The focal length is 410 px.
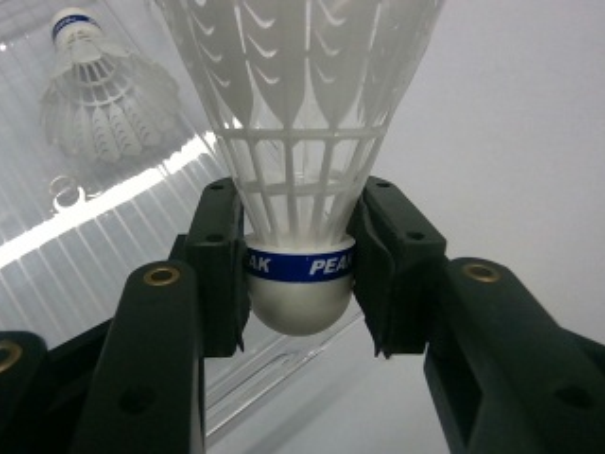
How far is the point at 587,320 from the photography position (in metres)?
0.248

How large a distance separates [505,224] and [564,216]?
0.041 metres

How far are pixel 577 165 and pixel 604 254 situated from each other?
58 millimetres

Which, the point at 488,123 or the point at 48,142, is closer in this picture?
the point at 48,142

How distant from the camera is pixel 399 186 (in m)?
0.245

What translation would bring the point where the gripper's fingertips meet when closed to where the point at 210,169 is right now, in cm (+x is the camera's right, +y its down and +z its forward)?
(-4.7, -2.7, 11.6)

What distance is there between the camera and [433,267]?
0.256 feet

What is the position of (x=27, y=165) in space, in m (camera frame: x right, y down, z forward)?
(-0.145, -0.032, 0.204)

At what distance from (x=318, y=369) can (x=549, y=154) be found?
0.661ft

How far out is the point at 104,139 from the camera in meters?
0.212

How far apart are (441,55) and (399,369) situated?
0.201m

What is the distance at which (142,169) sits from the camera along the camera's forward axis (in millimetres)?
216

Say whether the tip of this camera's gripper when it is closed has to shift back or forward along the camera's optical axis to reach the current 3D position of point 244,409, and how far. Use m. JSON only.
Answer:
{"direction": "forward", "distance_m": 0.089}

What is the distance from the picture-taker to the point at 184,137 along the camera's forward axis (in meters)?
0.226

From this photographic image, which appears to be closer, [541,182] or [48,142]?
[48,142]

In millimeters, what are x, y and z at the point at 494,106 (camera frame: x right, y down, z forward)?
(123, -78, 275)

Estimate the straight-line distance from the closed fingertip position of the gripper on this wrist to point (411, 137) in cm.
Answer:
17.2

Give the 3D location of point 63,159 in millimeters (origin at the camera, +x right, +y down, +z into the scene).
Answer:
(-128, -36, 208)

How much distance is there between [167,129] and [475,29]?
0.220 meters

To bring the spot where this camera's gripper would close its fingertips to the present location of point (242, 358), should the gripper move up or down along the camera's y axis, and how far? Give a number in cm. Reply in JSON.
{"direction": "down", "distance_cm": 7.0}

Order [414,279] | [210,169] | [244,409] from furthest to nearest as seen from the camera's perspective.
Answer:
[210,169] > [244,409] > [414,279]

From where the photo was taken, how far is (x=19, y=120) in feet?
0.687

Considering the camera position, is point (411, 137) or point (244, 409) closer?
point (244, 409)

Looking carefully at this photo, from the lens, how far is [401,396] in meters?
0.215

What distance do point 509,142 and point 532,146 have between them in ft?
0.051

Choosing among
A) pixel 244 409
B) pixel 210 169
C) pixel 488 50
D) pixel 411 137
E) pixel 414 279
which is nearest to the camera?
pixel 414 279

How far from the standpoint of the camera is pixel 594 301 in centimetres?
25.2
